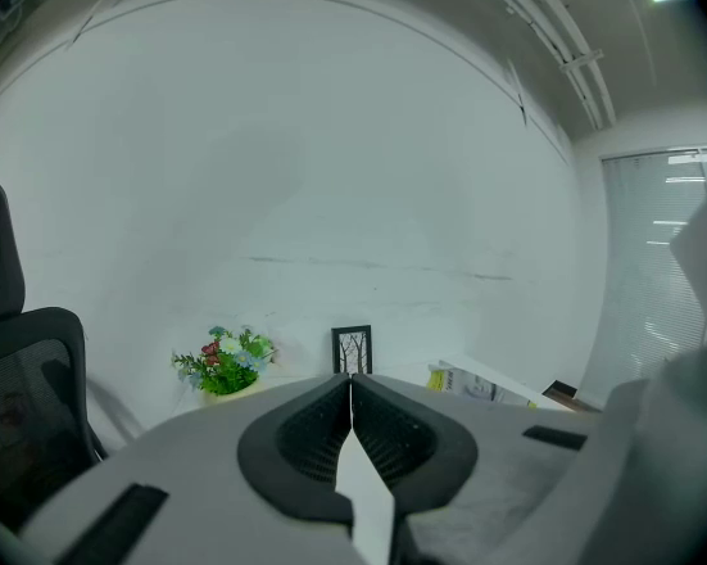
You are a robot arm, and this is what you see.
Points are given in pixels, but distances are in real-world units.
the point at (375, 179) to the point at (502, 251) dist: 62.2 centimeters.
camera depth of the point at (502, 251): 69.8 centimeters.
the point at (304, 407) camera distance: 7.1 centimeters.
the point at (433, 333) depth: 61.6 centimeters.
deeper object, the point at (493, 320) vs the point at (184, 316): The point at (493, 320).
